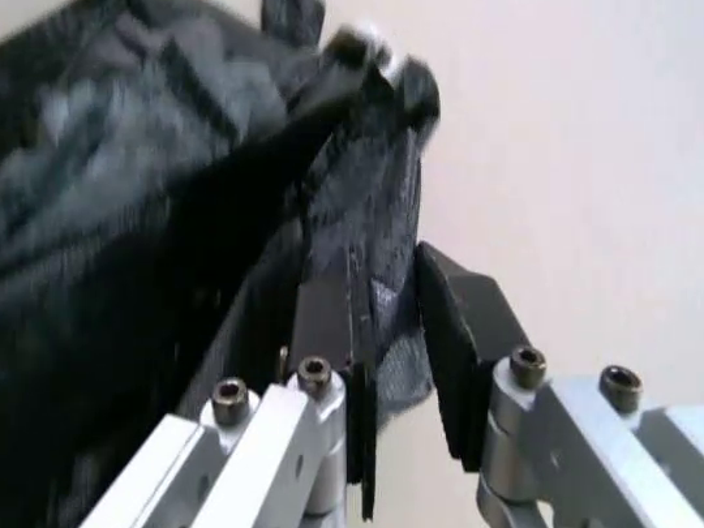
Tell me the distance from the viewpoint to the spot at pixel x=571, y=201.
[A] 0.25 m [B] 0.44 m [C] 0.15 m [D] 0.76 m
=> B
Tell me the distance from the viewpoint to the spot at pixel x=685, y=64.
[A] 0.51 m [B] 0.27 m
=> A
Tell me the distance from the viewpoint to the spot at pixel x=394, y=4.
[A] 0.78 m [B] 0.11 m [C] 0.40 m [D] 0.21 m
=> C
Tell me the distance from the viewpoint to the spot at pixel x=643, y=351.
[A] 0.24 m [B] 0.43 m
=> B
